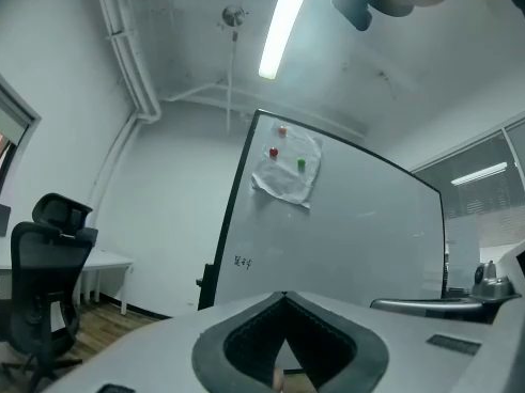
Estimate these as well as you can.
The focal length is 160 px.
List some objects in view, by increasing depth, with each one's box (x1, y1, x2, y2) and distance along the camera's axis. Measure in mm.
white plastic sheet: [252, 124, 322, 208]; 528 mm
whiteboard: [213, 111, 445, 306]; 578 mm

